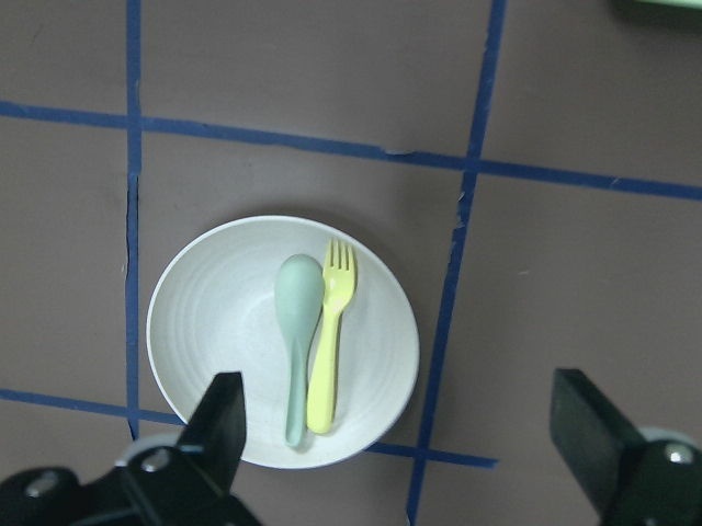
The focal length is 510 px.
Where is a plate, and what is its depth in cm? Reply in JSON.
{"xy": [211, 320], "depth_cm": 39.3}
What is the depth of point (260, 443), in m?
0.410
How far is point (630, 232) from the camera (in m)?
0.366
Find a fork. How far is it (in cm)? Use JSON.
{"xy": [340, 260], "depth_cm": 37.1}
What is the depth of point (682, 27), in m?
0.329
